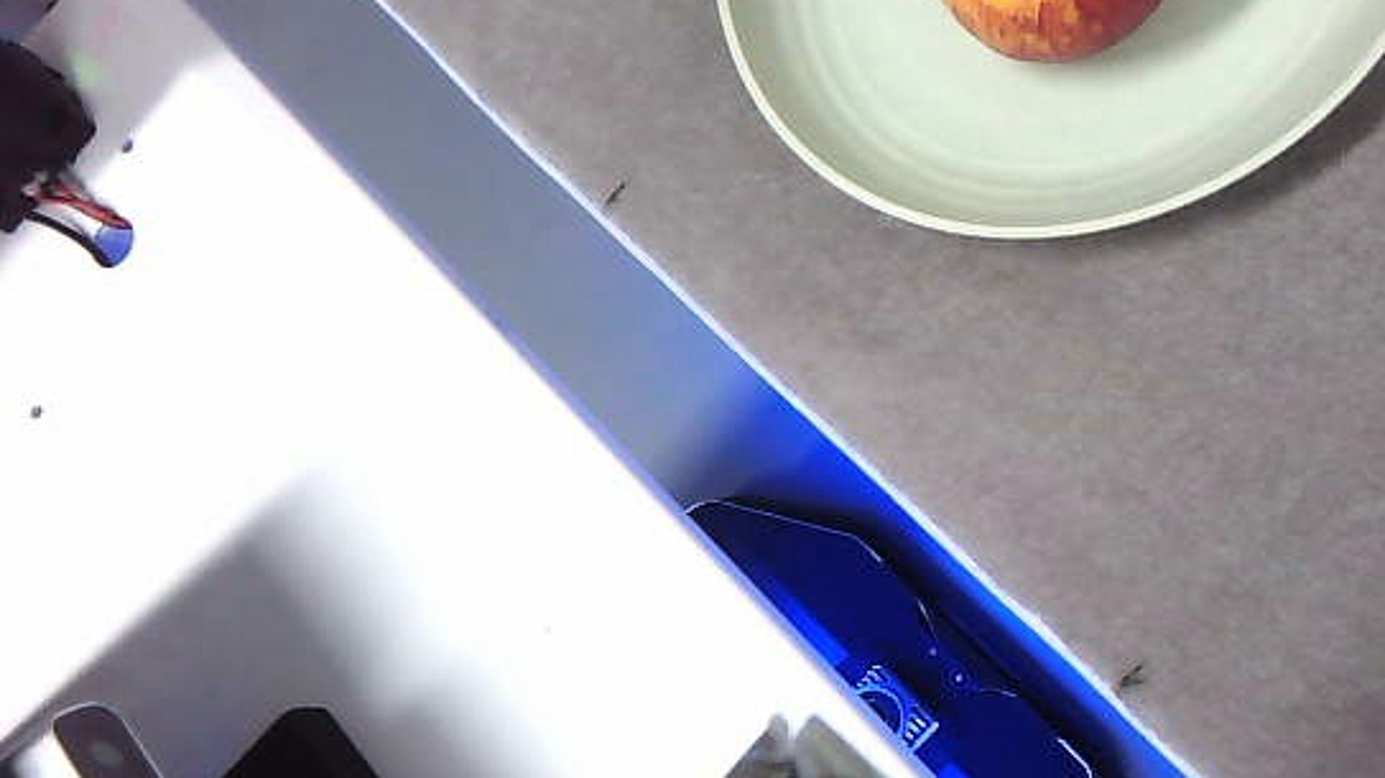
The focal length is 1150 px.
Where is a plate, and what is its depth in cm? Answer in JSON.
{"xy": [960, 139], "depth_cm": 33.9}
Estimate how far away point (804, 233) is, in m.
0.353
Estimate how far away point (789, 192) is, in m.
0.356
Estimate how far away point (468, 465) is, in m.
0.372
